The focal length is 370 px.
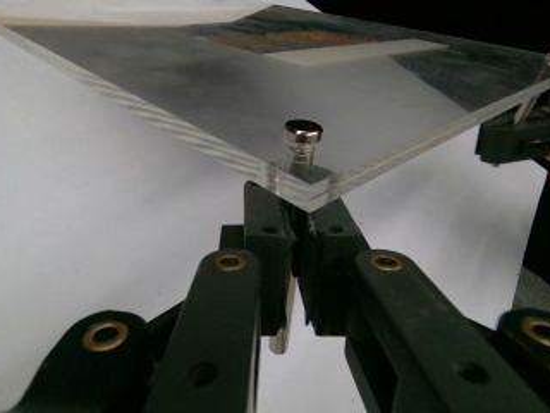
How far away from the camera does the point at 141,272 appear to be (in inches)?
7.42

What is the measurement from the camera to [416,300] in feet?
0.211

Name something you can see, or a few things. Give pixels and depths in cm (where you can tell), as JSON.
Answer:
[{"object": "post", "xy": [301, 147], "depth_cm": 8.0}, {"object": "panel", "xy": [258, 95]}]

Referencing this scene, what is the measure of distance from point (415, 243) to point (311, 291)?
0.725 ft

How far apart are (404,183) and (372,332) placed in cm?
27.5

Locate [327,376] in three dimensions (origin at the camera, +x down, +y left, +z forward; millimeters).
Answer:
(87, -27, 193)

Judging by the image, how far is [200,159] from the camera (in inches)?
9.96

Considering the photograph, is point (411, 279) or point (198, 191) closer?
point (411, 279)

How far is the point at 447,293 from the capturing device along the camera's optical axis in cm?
26.4

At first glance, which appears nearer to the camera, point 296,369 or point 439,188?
point 296,369

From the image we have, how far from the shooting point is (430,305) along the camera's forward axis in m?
0.063

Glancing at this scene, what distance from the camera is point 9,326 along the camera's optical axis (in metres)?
0.152

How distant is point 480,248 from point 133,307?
27.1 cm

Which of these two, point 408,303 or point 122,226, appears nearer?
point 408,303

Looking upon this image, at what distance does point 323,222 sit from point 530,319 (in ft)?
0.136

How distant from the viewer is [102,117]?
0.242 metres

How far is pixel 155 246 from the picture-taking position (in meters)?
0.200

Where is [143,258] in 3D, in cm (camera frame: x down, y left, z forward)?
(2.8, 6.9, 19.3)
